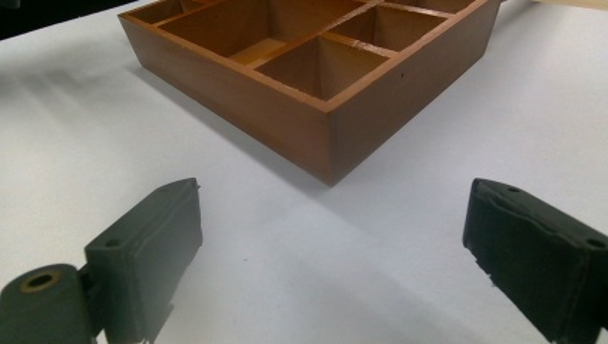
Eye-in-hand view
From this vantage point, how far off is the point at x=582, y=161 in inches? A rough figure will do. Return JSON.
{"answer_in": 7}
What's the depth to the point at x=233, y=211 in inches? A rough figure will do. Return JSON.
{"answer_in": 7}
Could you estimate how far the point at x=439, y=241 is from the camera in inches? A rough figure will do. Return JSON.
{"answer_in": 6}
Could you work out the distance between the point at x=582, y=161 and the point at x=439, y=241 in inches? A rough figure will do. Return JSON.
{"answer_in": 4}
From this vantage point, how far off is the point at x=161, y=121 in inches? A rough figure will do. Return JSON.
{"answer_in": 9}
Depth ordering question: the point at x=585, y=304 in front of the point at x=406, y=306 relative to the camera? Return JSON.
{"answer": true}
